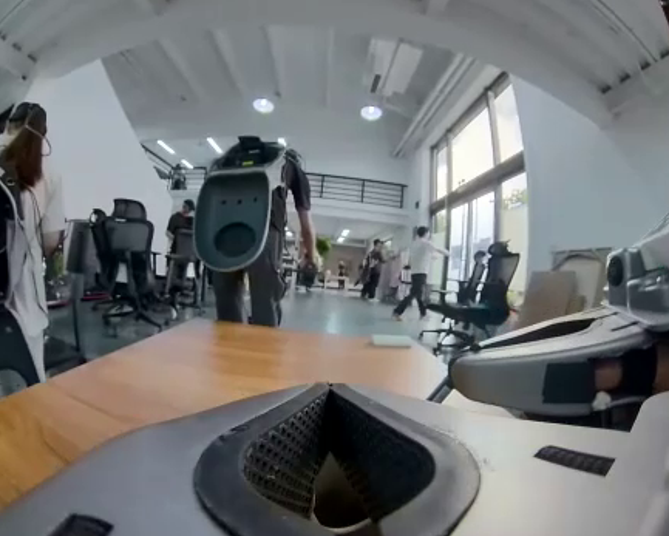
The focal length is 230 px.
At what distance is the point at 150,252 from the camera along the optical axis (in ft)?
5.176

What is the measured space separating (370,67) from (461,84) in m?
1.874

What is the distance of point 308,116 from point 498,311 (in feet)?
21.461

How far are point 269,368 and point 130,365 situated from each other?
36.0 centimetres

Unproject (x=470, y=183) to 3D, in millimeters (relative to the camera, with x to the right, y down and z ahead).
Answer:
(2586, -1614, 3978)

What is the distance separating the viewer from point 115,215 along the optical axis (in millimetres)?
1367

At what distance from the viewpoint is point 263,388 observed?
480 mm

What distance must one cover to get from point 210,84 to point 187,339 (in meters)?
7.310

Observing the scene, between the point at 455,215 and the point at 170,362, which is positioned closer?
the point at 170,362

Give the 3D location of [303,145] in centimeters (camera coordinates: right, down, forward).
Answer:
(-84.8, -344.9, 610.8)

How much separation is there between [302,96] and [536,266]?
647.8 cm

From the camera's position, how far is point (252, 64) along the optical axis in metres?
4.405

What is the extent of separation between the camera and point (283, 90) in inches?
205.88

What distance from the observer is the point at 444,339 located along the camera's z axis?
270.2 cm

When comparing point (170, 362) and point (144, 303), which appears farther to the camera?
point (144, 303)

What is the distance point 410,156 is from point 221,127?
558.5 centimetres

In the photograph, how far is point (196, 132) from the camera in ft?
19.154

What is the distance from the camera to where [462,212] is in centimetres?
446.6

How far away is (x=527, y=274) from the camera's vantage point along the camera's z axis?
2351mm

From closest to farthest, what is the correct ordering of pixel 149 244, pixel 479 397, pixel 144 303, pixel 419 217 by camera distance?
1. pixel 479 397
2. pixel 149 244
3. pixel 144 303
4. pixel 419 217

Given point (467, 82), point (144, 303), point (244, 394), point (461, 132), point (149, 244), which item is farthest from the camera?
point (461, 132)

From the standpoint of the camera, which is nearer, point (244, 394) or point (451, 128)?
point (244, 394)

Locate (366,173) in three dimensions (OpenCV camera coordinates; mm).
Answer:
(899, -2586, 6132)
